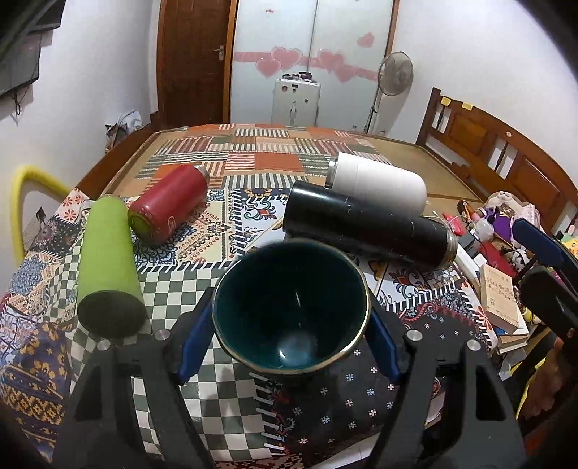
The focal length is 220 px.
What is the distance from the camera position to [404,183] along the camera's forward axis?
25.3cm

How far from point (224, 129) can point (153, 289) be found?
1.167 m

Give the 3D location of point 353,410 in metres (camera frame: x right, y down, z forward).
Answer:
(0.050, 0.139, 0.126)

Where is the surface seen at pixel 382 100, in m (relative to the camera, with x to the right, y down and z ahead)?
(0.915, -1.300, 1.766)

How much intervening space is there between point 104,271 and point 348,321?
18.1 centimetres

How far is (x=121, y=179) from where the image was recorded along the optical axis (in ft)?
2.245

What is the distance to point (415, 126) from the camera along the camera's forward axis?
1.523 m

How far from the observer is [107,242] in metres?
0.158

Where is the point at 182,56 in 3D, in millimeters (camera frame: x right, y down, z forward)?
(-1235, -2044, 1730)

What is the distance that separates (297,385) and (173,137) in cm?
126.6

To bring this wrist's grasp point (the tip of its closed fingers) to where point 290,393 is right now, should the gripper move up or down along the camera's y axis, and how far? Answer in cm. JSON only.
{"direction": "down", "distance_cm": 8.8}

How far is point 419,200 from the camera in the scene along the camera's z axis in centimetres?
25.1

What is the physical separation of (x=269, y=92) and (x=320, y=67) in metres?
0.559

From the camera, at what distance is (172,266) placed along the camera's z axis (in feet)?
0.722

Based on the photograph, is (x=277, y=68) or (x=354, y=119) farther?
(x=354, y=119)

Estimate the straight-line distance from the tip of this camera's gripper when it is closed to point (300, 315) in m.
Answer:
0.026

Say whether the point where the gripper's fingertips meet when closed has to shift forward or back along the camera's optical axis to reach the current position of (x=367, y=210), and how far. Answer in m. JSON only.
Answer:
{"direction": "forward", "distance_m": 0.092}

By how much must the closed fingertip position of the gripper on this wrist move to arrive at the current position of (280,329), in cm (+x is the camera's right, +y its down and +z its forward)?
(-0.6, 3.1, 0.9)

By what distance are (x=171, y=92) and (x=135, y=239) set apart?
2.752m

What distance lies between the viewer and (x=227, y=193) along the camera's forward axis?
0.337 m

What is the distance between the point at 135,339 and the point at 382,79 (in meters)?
1.977

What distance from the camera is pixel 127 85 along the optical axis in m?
1.367

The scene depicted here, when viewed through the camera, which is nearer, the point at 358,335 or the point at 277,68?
the point at 358,335

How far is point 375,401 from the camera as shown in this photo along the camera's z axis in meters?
0.131

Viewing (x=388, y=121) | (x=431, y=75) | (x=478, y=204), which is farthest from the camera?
(x=388, y=121)

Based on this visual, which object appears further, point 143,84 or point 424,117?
point 143,84

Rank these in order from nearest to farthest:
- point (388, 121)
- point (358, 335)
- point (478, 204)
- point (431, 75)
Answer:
1. point (358, 335)
2. point (478, 204)
3. point (431, 75)
4. point (388, 121)
